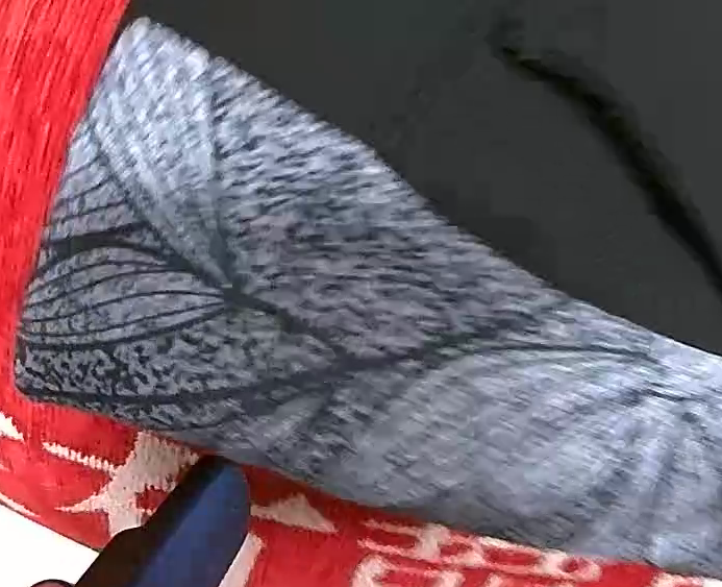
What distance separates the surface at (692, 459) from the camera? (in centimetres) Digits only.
12.0
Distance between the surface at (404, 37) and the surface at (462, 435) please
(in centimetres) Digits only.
7.2
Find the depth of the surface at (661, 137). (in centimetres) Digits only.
10.9
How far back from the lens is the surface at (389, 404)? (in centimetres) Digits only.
11.3
